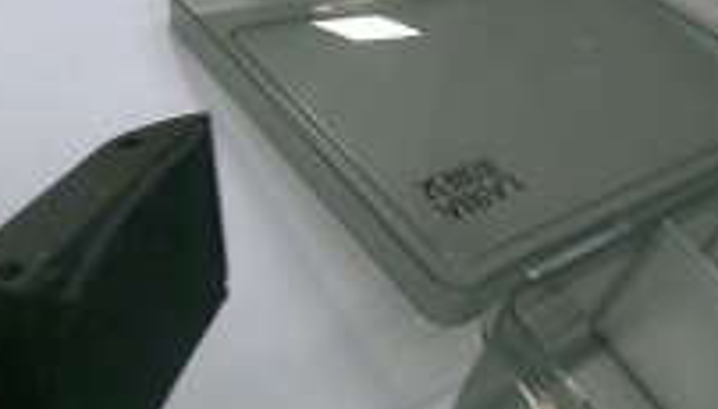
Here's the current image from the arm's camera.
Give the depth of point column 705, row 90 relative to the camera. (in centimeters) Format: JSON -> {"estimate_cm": 27.1}
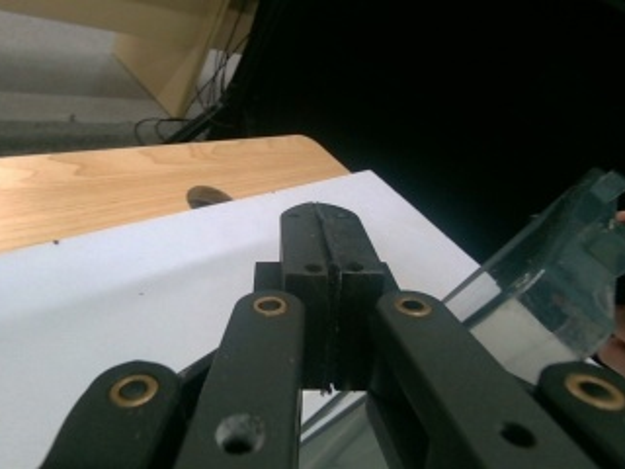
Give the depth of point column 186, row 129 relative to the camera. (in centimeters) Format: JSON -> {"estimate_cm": 150.9}
